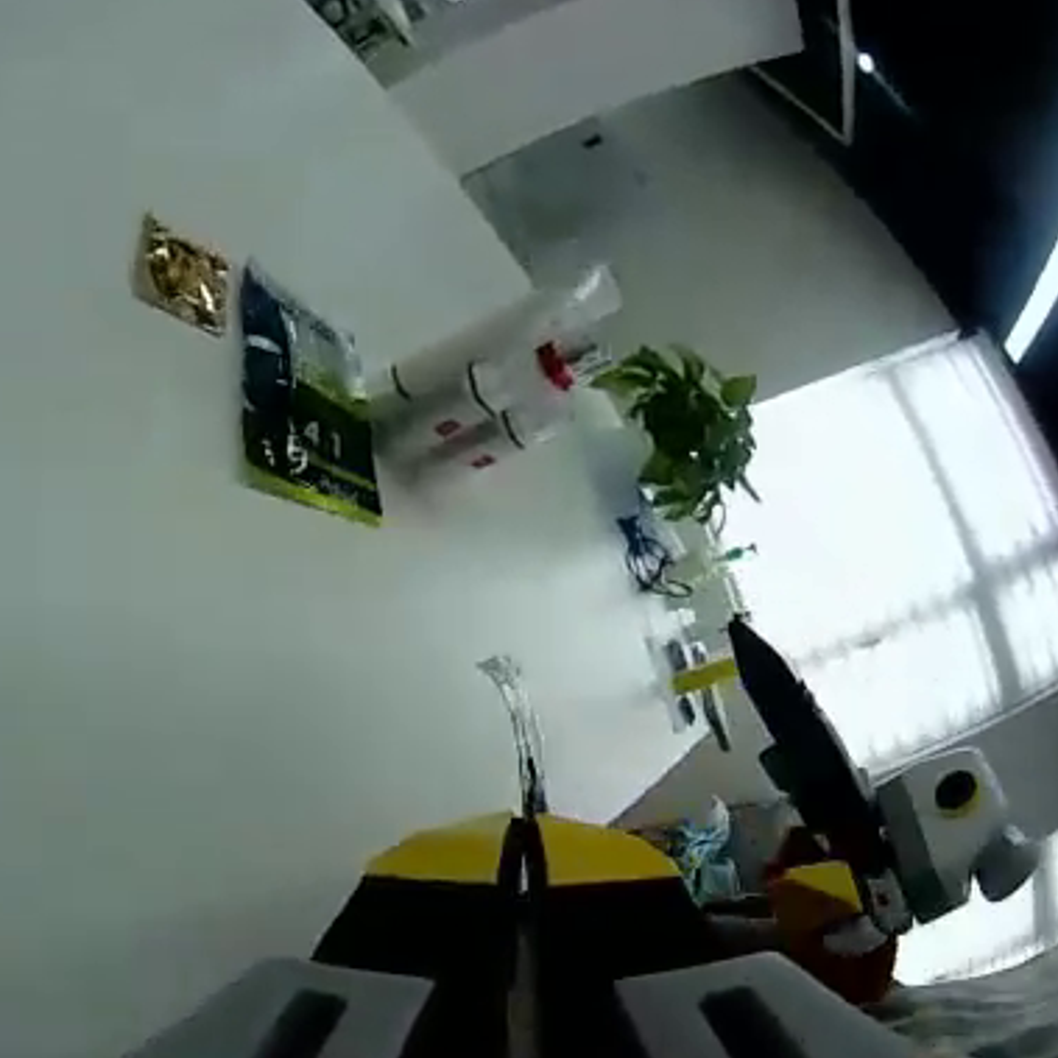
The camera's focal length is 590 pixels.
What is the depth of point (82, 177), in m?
0.18
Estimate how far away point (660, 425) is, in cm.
114.1
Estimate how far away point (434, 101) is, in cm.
214.9
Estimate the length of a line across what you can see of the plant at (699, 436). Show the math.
True span ≈ 33.7 cm
Edges: (659, 350), (727, 494)
Span in the image = √((727 - 659)² + (494 - 350)²) = 159 px
